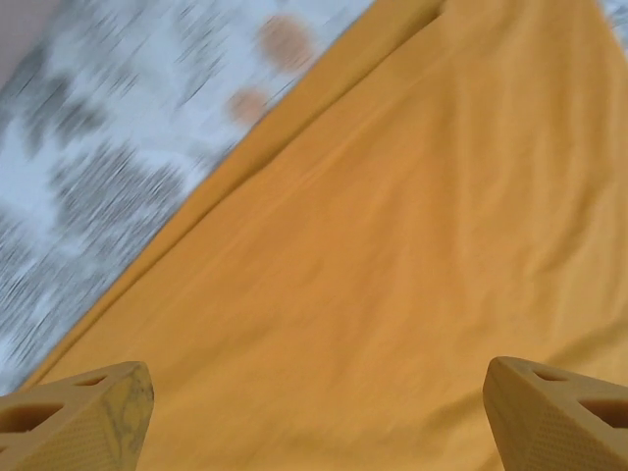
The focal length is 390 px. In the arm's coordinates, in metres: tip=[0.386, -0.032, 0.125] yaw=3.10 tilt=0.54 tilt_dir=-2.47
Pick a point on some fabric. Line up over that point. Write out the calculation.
Fabric: pixel (135, 93)
Going straight down, the gripper lands at: (226, 285)
Offset right in the picture ~ -0.037 m
Offset up in the picture ~ 0.093 m
Picture right, in the arm's axes = (cos(yaw), sin(yaw)) = (cos(3.10), sin(3.10)) = (-0.999, 0.042)
Picture up, in the arm's axes = (-sin(yaw), cos(yaw)) = (-0.042, -0.999)
Move = offset right * picture right + offset up * picture up = -0.037 * (-0.999, 0.042) + 0.093 * (-0.042, -0.999) = (0.033, -0.094) m
Target = tip + move = (0.386, -0.032) + (0.033, -0.094) = (0.419, -0.126) m
Distance to move = sqrt(0.033**2 + (-0.094)**2) = 0.100 m
Lined up to begin with (within 0.02 m)? 0.100 >= 0.02, so no
